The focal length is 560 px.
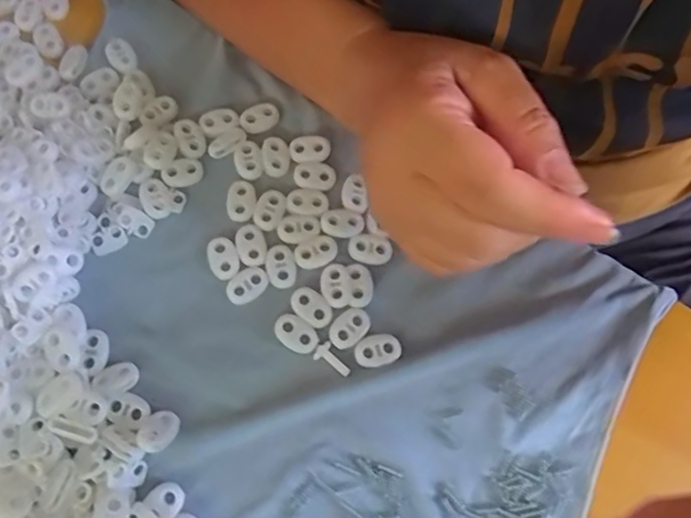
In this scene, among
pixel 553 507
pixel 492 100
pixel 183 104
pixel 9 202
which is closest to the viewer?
pixel 492 100

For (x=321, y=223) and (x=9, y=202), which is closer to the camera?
(x=9, y=202)

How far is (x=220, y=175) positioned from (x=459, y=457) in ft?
0.60

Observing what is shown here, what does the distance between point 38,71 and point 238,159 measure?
12.4cm

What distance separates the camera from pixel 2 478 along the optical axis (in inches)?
8.71

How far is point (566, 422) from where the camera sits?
29.0 cm

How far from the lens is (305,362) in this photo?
0.910ft

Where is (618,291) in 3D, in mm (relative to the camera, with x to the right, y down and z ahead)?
(137, 16, 315)

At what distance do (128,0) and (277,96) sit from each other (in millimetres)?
110

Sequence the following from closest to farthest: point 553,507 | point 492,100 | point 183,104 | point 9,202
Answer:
point 492,100 < point 9,202 < point 553,507 < point 183,104

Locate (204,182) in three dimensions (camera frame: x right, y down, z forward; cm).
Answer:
(-7.6, -4.1, 29.4)

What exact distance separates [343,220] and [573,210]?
12.5 centimetres

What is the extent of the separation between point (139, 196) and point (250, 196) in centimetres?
5.9

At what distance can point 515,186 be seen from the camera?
19.6 cm

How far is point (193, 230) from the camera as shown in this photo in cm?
28.8

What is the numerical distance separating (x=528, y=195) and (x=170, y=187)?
18.0 cm

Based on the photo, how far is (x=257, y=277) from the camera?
0.922ft

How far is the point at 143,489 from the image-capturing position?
250 millimetres

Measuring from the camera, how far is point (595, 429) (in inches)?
11.45

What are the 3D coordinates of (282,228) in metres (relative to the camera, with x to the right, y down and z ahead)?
(-0.034, -0.016, 0.292)

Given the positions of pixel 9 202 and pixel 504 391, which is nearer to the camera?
pixel 9 202

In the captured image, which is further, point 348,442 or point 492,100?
point 348,442

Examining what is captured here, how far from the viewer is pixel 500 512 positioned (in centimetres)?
27.2
